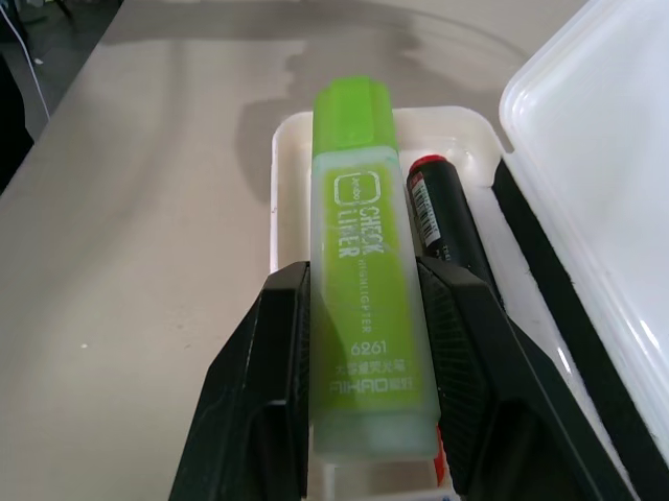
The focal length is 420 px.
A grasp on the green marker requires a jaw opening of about 2.3 cm.
